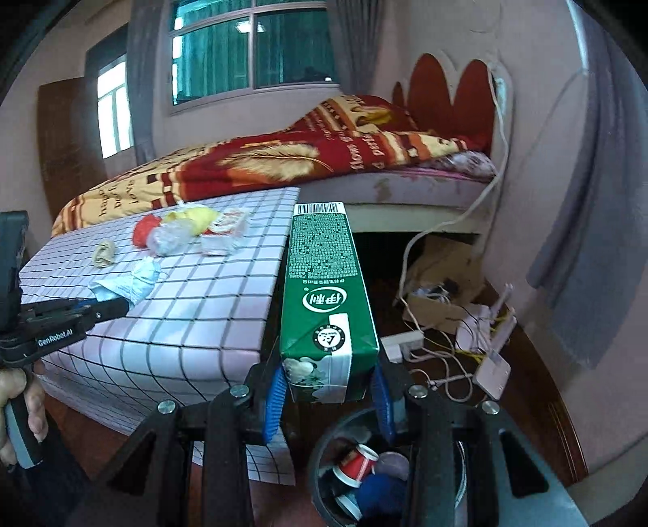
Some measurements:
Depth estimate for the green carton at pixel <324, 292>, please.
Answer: 11.0 cm
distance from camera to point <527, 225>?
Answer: 61.1 cm
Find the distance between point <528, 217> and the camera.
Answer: 60.1 cm
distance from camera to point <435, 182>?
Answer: 69.1 cm
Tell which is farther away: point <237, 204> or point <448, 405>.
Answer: Point <237, 204>
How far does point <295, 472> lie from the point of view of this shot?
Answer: 44.6 cm
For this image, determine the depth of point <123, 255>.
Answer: 39.8 cm
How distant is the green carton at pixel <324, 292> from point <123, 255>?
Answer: 52.2 cm
